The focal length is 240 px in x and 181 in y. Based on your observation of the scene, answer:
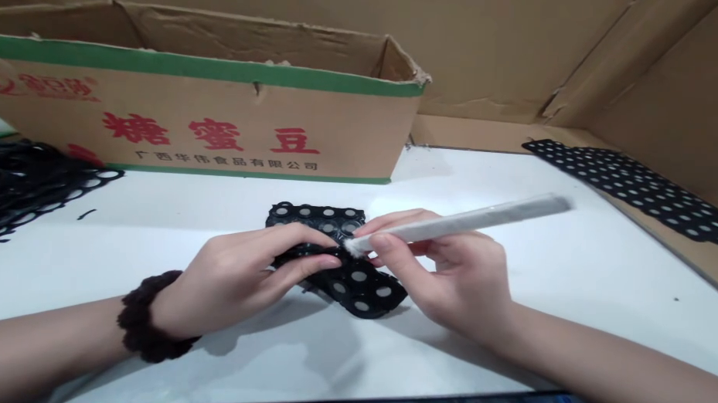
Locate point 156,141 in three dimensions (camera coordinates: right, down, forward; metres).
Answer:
(-0.218, -0.086, 0.267)

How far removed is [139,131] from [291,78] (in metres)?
0.182

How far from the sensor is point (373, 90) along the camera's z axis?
0.693ft

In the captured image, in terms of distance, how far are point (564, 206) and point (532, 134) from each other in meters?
0.562

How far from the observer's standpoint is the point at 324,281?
17.9 cm

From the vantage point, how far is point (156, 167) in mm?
315

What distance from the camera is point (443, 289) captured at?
0.126 metres

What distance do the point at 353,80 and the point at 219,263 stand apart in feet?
0.670

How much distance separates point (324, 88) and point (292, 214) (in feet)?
0.515

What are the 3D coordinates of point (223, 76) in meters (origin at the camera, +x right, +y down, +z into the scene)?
(-0.111, -0.137, 0.202)

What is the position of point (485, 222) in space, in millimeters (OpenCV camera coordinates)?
(56, 12, 106)

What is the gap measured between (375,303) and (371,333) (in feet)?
0.122

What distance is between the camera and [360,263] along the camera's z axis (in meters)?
0.164

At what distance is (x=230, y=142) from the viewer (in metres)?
0.264

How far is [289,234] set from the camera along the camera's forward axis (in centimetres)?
13.8

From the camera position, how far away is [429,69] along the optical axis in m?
0.499

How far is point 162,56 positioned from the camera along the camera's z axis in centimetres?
19.1
